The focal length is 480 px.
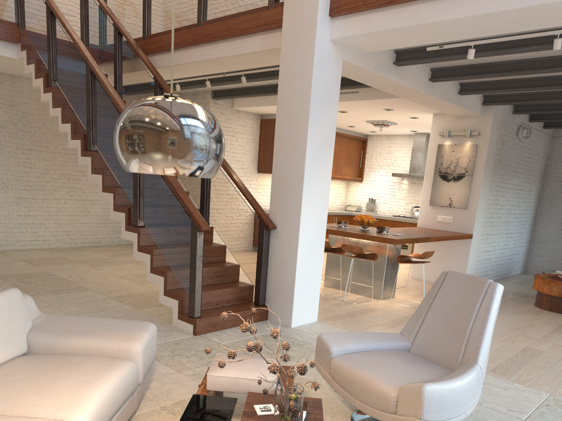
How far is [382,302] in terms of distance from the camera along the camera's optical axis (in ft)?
21.4

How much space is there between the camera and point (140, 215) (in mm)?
5178

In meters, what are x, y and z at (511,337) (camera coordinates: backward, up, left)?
(-5.28, -1.42, -2.60)

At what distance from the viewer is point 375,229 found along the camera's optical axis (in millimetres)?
7446

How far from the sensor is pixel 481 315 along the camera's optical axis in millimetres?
2960

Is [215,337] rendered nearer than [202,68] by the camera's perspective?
Yes

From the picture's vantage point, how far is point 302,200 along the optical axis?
4.94 m

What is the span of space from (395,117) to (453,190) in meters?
1.95

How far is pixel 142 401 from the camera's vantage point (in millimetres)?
3059

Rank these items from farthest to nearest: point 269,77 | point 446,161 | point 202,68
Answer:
point 446,161 > point 269,77 > point 202,68

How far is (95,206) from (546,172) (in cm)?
913

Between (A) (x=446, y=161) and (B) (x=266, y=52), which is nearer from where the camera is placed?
(B) (x=266, y=52)

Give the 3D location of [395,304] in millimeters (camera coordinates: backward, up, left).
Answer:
(-6487, -1272, -1565)

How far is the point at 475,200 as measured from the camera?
7.94 m

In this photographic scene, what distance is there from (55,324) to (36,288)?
3263 millimetres

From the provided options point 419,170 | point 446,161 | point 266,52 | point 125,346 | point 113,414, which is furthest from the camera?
point 419,170

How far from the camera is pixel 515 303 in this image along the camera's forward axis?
23.4ft

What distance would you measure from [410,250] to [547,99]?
4.51 meters

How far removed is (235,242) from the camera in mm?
5518

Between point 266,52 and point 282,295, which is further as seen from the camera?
point 266,52

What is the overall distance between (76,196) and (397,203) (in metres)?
7.19

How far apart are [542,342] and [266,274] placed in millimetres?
3141

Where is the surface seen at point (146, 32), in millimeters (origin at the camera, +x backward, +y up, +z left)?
(-7122, 2380, 1835)
